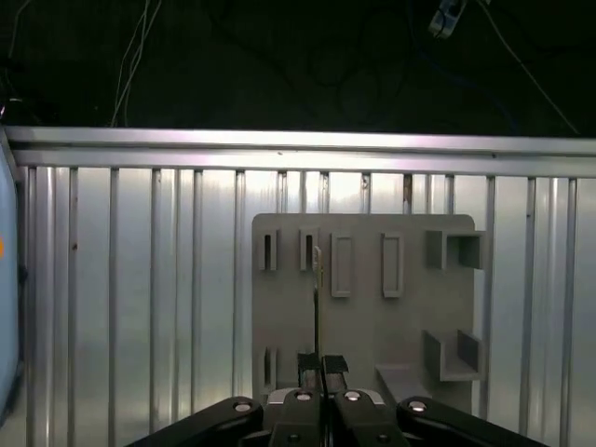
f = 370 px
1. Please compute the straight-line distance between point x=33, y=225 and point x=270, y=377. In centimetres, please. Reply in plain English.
Measured point to point, point x=33, y=225 and point x=270, y=377 are 26.8 centimetres apart.
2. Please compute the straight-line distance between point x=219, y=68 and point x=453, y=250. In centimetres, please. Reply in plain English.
Measured point to point, point x=219, y=68 and point x=453, y=250 are 104.0 centimetres apart.
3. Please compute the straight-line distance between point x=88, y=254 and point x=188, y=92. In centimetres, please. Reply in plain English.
Measured point to point, point x=88, y=254 and point x=188, y=92 are 93.3 centimetres apart.
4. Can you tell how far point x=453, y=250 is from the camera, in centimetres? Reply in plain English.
Along the camera's viewing axis, point x=453, y=250 is 34.4 centimetres out.
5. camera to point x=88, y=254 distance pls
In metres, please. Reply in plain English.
In camera coordinates, point x=88, y=254 has a depth of 0.350 metres.
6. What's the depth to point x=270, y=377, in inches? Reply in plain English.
Along the camera's viewing axis, point x=270, y=377 is 12.7 inches out.
